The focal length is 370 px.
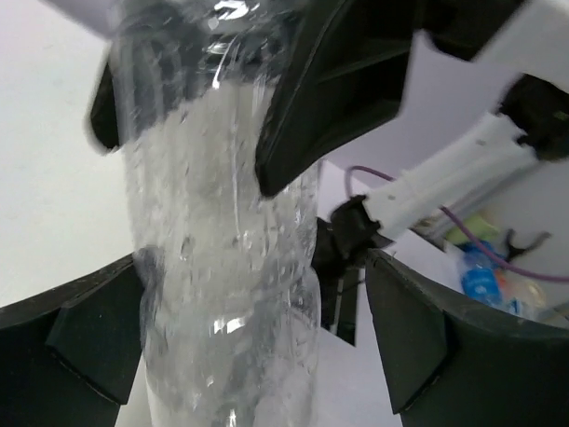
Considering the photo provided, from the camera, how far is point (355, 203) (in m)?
0.510

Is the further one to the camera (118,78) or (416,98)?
(416,98)

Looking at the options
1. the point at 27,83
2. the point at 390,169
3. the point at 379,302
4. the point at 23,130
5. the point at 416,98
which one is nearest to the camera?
the point at 379,302

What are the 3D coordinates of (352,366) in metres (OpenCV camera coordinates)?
(0.097, 0.218, 0.521)

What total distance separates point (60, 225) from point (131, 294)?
1.195ft

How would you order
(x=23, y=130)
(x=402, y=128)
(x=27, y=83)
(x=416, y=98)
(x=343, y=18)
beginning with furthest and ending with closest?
(x=402, y=128)
(x=416, y=98)
(x=27, y=83)
(x=23, y=130)
(x=343, y=18)

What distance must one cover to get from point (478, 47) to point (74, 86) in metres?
0.558

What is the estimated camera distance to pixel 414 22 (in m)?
0.126

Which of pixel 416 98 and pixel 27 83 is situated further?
pixel 416 98

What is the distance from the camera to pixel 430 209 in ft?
1.536

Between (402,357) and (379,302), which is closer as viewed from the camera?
(402,357)

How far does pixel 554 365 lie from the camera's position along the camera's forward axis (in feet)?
0.158

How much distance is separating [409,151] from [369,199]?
0.328 m

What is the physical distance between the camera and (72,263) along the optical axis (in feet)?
1.314

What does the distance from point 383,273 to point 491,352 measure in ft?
0.206

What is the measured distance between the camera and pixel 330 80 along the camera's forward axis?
0.360 ft

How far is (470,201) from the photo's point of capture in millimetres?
828

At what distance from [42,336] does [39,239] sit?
0.390 m

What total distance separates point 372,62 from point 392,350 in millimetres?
93

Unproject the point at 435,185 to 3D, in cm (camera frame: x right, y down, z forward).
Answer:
(18.4, -3.4, 44.9)

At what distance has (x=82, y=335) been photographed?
0.296 feet

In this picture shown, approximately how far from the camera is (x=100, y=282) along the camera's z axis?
0.336ft

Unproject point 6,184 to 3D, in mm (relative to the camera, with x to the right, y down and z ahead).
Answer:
(-322, -34, 412)
